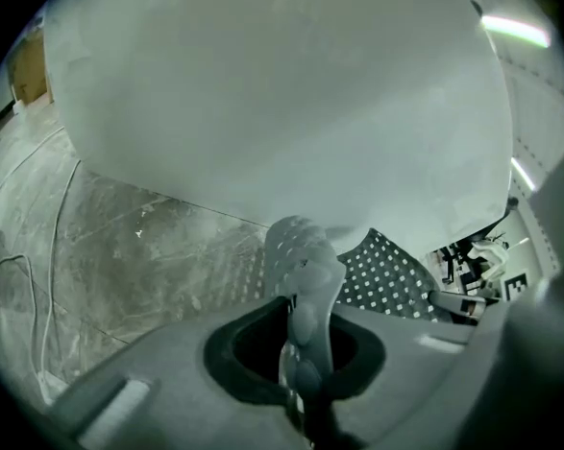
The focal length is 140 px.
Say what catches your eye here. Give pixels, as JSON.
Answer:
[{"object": "marble floor", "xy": [128, 245]}, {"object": "mat", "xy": [384, 280]}, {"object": "tub", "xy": [272, 91]}]

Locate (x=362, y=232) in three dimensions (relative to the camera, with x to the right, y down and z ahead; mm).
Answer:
(254, 24, 421)

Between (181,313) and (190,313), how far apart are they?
2.0 cm

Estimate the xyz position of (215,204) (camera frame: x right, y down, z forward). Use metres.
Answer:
(-0.166, -0.051, 0.348)

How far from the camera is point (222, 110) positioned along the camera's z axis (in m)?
0.176

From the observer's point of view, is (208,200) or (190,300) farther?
(208,200)

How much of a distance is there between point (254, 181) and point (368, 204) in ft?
0.891

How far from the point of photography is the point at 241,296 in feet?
0.976

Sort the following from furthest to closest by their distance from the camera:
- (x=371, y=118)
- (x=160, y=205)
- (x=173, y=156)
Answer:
(x=160, y=205) > (x=173, y=156) > (x=371, y=118)

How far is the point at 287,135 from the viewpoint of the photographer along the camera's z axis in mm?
208

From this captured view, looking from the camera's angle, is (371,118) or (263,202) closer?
(371,118)

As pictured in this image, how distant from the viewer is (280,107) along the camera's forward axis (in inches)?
6.79

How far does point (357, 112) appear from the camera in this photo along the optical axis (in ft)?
0.534

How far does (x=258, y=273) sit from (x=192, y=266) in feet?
0.497

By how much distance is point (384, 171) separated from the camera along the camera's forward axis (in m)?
0.238

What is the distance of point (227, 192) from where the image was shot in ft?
1.031

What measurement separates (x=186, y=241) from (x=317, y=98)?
36.9cm

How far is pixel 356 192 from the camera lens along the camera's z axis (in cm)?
29.2
